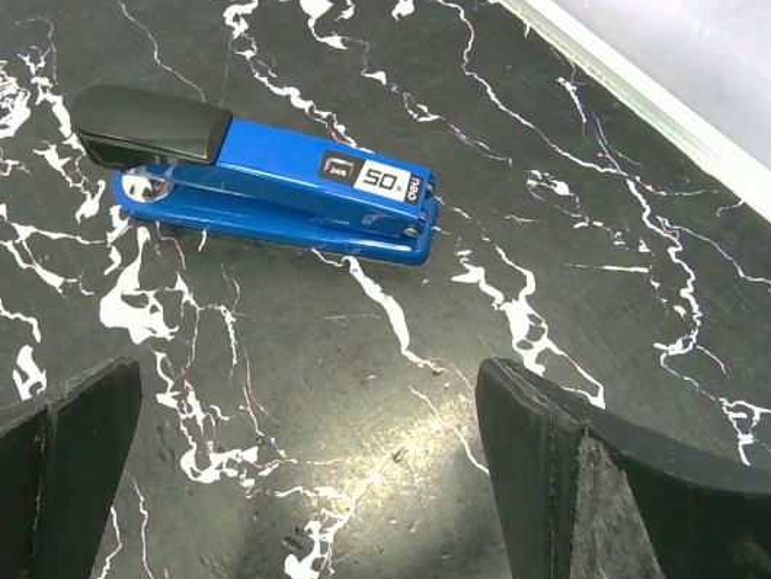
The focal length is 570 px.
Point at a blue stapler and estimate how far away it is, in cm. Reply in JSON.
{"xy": [266, 184], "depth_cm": 22.1}
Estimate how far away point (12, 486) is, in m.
0.086
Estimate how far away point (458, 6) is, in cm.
29.3
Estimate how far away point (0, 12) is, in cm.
33.6
